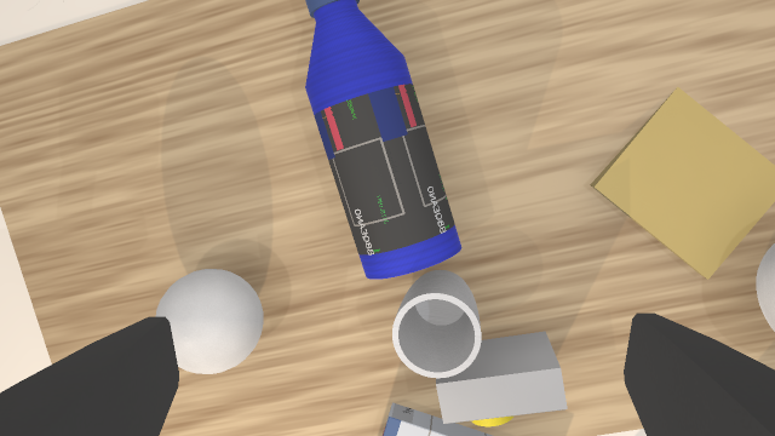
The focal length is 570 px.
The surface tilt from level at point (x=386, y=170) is 10 degrees.
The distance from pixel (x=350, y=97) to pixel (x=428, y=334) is 0.16 m.
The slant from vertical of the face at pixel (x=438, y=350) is 2 degrees.
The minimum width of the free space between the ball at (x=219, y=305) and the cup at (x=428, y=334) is 0.09 m.
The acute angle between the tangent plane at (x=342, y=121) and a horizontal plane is 21 degrees.
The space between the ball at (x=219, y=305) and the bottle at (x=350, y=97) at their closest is 0.07 m.
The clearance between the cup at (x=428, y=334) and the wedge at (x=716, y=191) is 0.10 m.
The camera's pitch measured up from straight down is 11 degrees.
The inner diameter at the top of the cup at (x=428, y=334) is 0.04 m.
